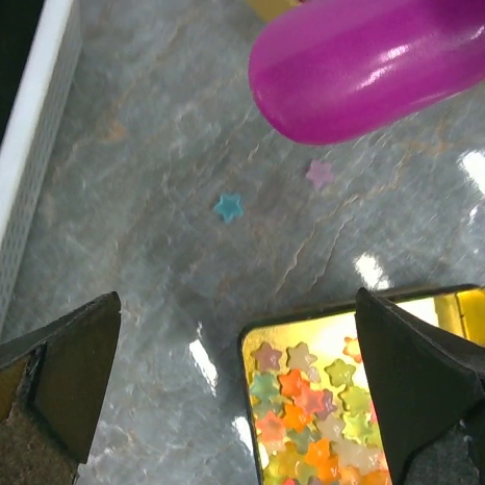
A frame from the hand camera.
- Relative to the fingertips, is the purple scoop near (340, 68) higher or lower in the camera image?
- higher
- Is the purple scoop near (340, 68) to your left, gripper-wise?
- no
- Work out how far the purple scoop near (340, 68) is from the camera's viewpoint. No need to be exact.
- 14 cm
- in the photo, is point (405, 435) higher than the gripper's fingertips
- no
